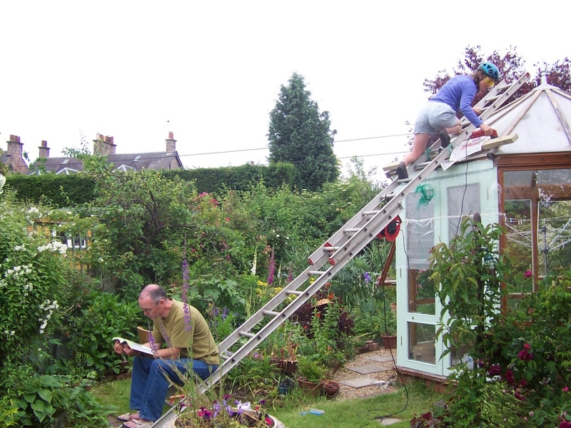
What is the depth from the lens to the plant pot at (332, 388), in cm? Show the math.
Edge pixels: (331, 380), (331, 398)
Actual span parallel to the image plane ≈ 20.0 cm
Span in the image = 398 - 380 = 18 px
Focal length ≈ 500 px
Distance = focal length · actual span / span in the image = 500 · 20.0 / 18 = 555.6 cm
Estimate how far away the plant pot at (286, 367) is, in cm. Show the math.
Edge pixels: (272, 363), (297, 366)
Actual span parallel to the image plane ≈ 27.8 cm
Span in the image = √((297 - 272)² + (366 - 363)²) = 25 px
Distance = focal length · actual span / span in the image = 500 · 27.8 / 25 = 556.0 cm
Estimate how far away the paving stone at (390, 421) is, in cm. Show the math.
Edge pixels: (380, 422), (401, 420)
Actual span parallel to the image plane ≈ 20.5 cm
Span in the image = √((401 - 380)² + (422 - 420)²) = 21 px
Distance = focal length · actual span / span in the image = 500 · 20.5 / 21 = 488.1 cm
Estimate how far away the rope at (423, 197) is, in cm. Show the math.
Edge pixels: (424, 184), (424, 206)
Actual span parallel to the image plane ≈ 25.3 cm
Span in the image = 206 - 184 = 22 px
Distance = focal length · actual span / span in the image = 500 · 25.3 / 22 = 575.0 cm
